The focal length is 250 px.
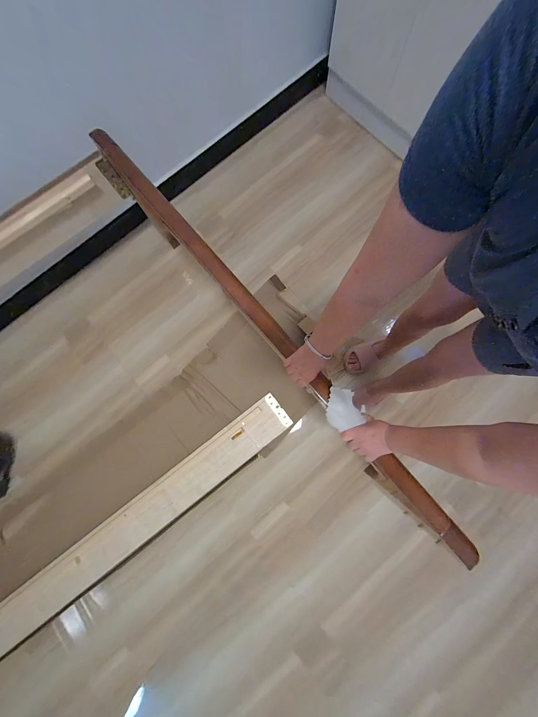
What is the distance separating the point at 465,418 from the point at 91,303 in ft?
5.859

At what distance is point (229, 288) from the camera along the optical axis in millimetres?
647

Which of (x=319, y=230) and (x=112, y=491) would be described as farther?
(x=319, y=230)

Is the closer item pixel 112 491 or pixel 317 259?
pixel 112 491

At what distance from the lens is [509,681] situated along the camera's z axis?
94.2 centimetres

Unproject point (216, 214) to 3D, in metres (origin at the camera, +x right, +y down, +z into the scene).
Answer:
(-0.272, -0.750, 1.281)

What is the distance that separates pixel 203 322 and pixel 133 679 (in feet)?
4.566

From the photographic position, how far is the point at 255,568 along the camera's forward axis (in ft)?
3.175

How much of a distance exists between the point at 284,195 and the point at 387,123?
740mm

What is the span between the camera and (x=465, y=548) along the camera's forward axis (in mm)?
536

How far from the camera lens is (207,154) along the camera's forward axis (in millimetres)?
1316

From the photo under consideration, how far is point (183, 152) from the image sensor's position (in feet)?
4.235

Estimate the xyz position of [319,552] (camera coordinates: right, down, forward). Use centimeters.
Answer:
(20.3, 78.2, 99.5)

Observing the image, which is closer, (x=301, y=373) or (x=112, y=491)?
(x=301, y=373)

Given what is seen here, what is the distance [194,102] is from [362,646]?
7.510ft

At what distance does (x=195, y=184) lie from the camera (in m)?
1.342

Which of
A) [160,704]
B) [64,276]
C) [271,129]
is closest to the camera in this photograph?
[160,704]

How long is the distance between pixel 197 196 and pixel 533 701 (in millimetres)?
2597

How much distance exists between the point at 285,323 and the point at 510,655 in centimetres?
157.6

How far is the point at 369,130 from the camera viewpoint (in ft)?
4.650

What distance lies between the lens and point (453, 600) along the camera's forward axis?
972 millimetres

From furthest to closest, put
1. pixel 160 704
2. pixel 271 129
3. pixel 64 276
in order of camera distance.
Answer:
pixel 271 129 → pixel 64 276 → pixel 160 704

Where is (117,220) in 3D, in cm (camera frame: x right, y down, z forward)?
(-69.5, -63.2, 112.9)
